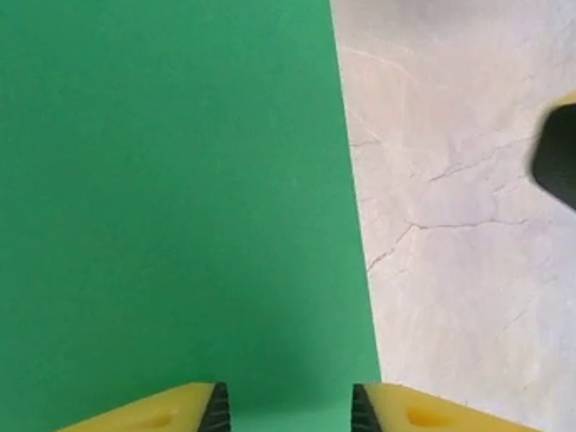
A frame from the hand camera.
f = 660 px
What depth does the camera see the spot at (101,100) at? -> 9.4 cm.
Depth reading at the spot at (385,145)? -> 21.8 cm.
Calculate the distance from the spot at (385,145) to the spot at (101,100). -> 13.7 cm.
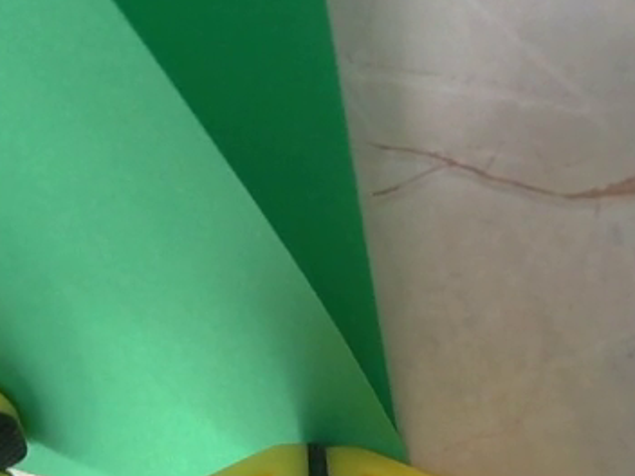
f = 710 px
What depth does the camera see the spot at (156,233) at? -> 8.7 cm.
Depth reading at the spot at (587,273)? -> 6.4 cm.
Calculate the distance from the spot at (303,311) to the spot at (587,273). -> 3.2 cm.
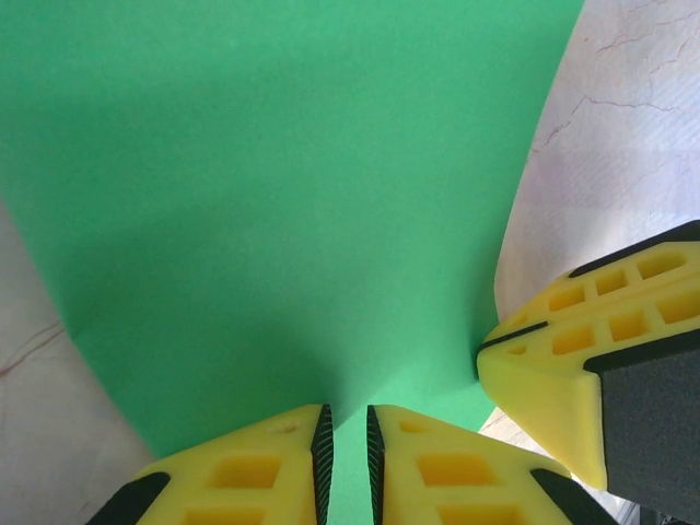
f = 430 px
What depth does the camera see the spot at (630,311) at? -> 9.9 cm.
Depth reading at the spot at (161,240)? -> 6.5 cm.
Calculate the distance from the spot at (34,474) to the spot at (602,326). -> 11.4 cm.
